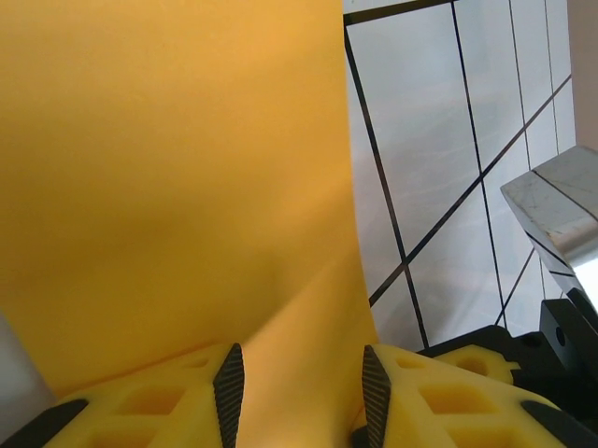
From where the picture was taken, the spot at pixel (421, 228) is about 0.173 m away.
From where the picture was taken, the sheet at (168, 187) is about 0.086 m away.
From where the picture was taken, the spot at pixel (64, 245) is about 0.072 m away.
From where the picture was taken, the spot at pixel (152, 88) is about 0.083 m away.
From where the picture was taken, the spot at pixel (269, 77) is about 0.107 m away.
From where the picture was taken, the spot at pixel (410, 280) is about 0.166 m away.
